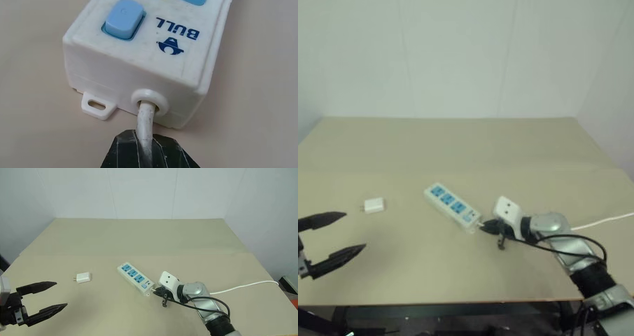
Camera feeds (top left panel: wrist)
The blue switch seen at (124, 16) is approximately 1.3 centimetres in width.
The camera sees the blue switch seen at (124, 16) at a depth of 9.6 centimetres.
